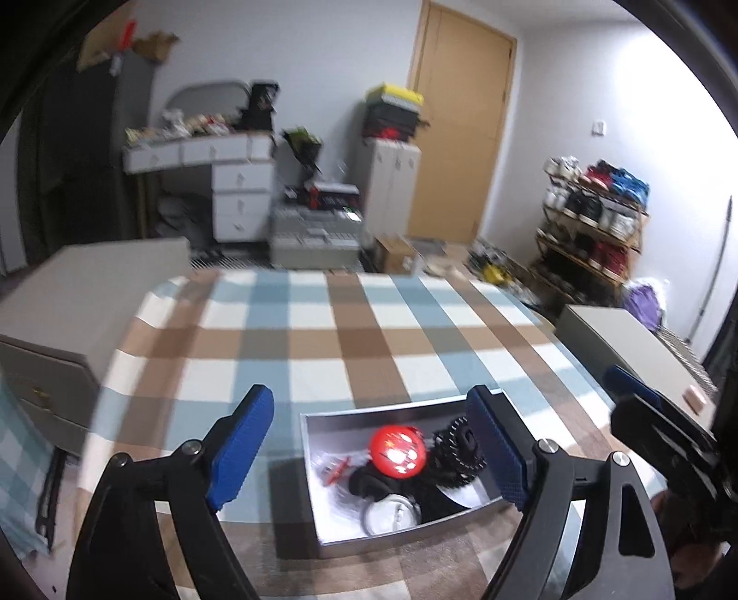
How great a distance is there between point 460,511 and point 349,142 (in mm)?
2097

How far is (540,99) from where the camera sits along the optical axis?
1.446 m

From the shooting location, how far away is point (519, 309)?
0.538m

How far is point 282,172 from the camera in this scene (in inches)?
66.34

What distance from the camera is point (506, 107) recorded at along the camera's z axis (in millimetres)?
1729

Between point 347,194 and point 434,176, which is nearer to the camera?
point 347,194

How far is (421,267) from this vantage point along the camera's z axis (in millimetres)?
1765

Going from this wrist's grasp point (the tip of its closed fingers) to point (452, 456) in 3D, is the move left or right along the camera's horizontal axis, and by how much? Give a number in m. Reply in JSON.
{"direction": "right", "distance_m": 0.064}

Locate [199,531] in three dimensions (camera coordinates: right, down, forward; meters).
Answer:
(-0.037, 0.047, 0.040)

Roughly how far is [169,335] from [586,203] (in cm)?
169.5

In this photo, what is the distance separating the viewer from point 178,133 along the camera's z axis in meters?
1.061

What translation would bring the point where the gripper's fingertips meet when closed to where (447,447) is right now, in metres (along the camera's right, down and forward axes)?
(0.061, 0.068, 0.068)

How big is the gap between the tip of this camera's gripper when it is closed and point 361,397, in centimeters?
17.2

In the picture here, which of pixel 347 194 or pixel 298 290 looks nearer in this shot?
pixel 298 290

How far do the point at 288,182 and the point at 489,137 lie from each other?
5.483 feet

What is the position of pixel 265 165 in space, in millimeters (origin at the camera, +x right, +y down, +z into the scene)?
(-564, -815, 1321)

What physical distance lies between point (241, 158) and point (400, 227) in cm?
102.1

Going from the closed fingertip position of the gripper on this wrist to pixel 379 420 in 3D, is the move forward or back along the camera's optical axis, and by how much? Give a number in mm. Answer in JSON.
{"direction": "forward", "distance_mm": 83}

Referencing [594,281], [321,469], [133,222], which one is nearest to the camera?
[321,469]

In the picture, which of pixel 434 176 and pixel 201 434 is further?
pixel 434 176

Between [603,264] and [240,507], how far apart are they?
163.3 centimetres

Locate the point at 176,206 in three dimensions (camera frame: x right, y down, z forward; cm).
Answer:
(-123.4, -69.9, 141.5)

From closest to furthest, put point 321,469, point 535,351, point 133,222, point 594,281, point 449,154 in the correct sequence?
point 321,469
point 535,351
point 594,281
point 133,222
point 449,154

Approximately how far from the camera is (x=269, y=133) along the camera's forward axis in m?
1.257

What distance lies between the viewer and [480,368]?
0.362m

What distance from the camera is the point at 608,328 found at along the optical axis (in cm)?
43.4

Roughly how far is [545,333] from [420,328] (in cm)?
26.9
